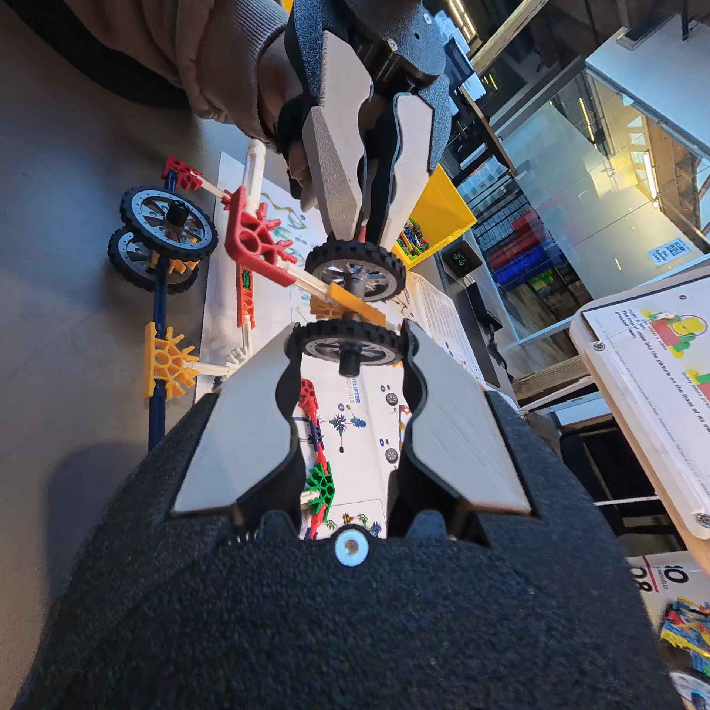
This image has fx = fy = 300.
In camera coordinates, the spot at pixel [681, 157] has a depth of 134.3 in.
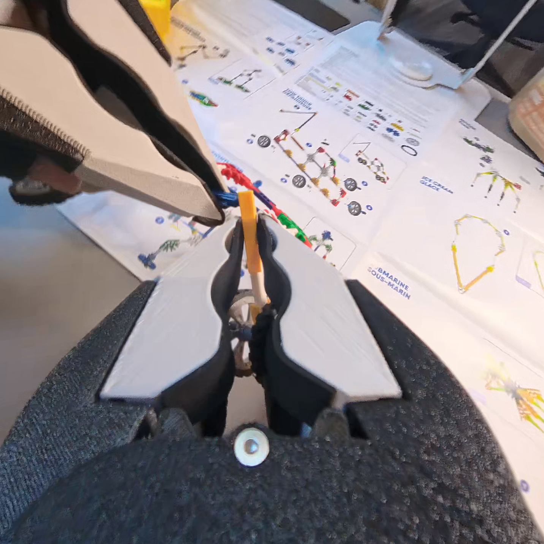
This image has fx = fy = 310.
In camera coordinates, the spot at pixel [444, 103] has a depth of 16.1 in.
